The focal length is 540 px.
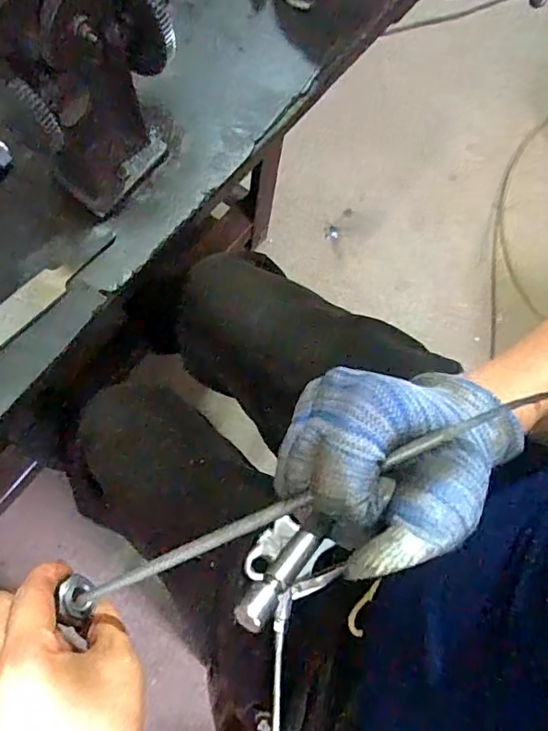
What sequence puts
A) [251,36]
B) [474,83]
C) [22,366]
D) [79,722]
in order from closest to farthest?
[79,722]
[22,366]
[251,36]
[474,83]

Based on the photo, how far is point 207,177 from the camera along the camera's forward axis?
0.430m

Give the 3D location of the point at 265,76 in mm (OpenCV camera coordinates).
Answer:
(-9, -253, 461)

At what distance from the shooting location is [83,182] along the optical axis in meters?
0.393

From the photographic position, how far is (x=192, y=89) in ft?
1.457

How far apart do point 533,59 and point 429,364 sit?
1.203 m

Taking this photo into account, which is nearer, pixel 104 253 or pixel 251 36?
pixel 104 253

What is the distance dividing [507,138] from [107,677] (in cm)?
143.3

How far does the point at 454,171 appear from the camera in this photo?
1254 mm

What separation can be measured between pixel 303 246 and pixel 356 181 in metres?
0.204

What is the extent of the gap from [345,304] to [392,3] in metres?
0.616

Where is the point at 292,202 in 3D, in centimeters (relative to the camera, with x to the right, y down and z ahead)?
(3.2, -33.7, 109.5)

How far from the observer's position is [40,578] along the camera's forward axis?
0.854 feet

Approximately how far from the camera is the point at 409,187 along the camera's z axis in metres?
1.210

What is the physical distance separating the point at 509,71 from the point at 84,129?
1315 mm

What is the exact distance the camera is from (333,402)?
22.7cm

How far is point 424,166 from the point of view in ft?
4.061

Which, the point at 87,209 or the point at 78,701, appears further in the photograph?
the point at 87,209

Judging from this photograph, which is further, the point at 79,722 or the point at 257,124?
the point at 257,124

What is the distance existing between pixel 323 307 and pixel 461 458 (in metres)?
0.293

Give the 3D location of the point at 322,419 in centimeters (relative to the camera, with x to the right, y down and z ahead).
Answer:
(1.9, 2.2, 23.0)

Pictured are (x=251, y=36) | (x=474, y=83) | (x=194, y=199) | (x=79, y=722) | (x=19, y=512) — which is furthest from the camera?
(x=474, y=83)

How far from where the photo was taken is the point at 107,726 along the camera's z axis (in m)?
0.232
